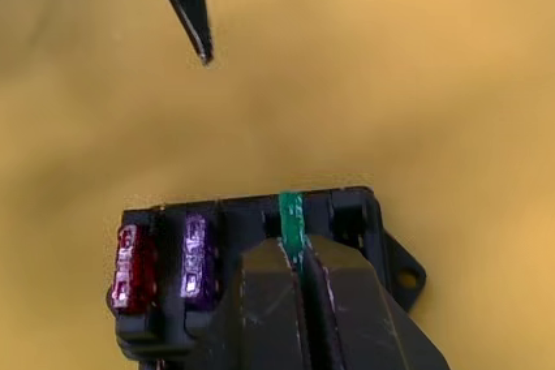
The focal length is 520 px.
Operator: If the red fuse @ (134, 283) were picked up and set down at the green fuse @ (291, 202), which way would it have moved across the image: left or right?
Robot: right
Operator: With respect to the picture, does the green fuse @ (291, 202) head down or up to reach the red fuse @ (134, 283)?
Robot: down
